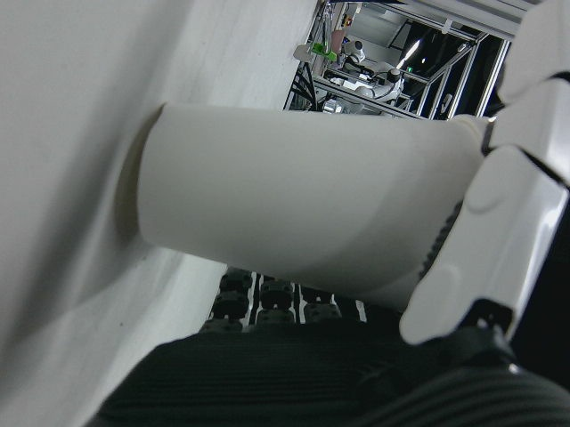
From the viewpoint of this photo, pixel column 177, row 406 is 8 centimeters away.
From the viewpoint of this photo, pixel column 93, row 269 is 14 centimeters away.
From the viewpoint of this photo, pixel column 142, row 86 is 12 centimeters away.
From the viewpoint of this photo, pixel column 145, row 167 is 13 centimeters away.
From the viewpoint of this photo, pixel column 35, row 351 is 12 centimeters away.
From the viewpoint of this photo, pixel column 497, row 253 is 8 centimeters away.
